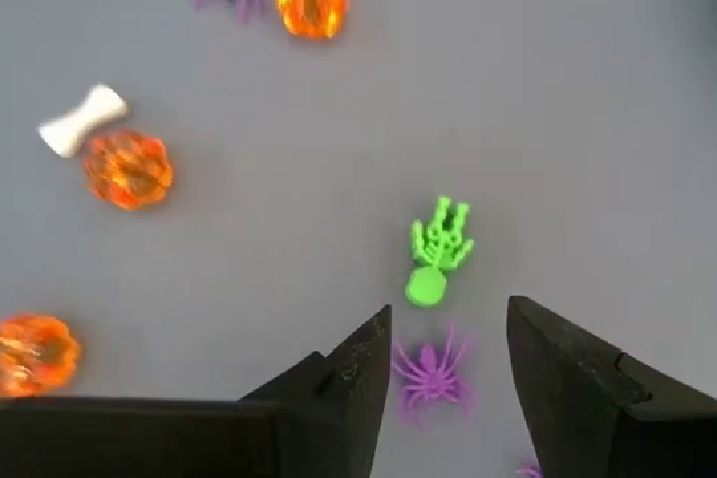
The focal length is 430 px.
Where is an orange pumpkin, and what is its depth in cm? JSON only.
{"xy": [125, 163], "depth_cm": 12.9}
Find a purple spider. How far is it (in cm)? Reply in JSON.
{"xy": [432, 385], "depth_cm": 13.4}
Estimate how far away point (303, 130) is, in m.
0.143
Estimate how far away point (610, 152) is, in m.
0.158
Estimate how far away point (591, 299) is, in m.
0.148
